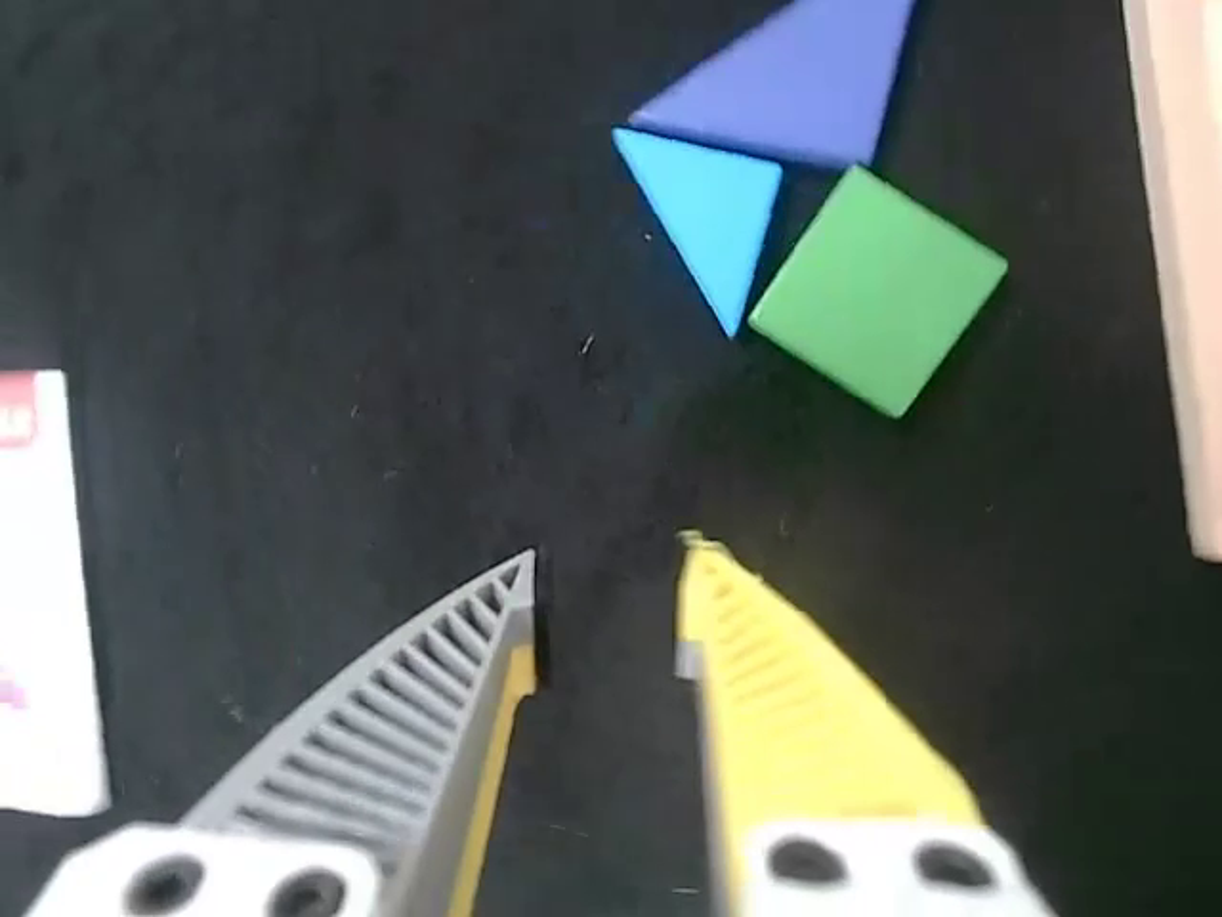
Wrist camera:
1. With x growing to the right, is centre_x minus the green square's x less than zero?
yes
2. Suppose a half-photo thumbnail must exclude the purple triangle at (799, 90). Which half, right or left, should it show?
left
3. Turning the image 90 degrees clockwise, in which half would the green square land, bottom or top?
bottom
